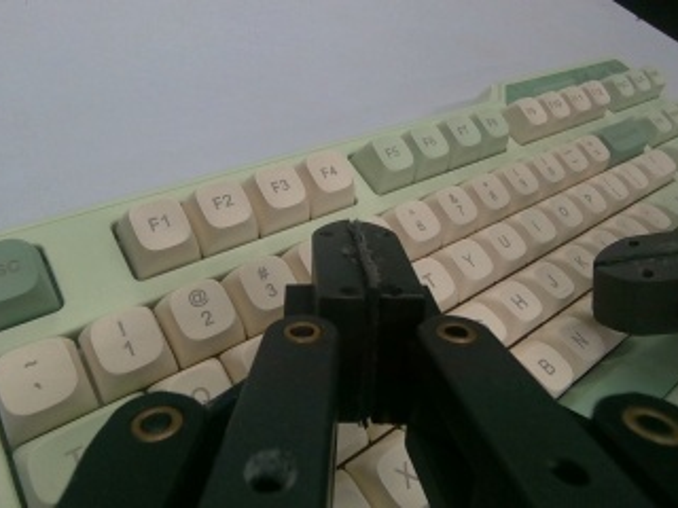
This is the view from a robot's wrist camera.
(1) In the actual world, the spot at pixel (515, 238) is how far from the spot at pixel (68, 257)?
Solution: Roughly 14.1 cm.
(2) What depth would a depth sensor at the camera report for the spot at pixel (98, 43)?
Solution: Maybe 21.7 cm.
(3) Identify the one closer to the camera: the spot at pixel (401, 172) or the spot at pixel (471, 322).
Solution: That's the spot at pixel (471, 322).
(4) Camera-wise, the spot at pixel (34, 278) or the spot at pixel (429, 132), which is closer?
Solution: The nearer one is the spot at pixel (34, 278).
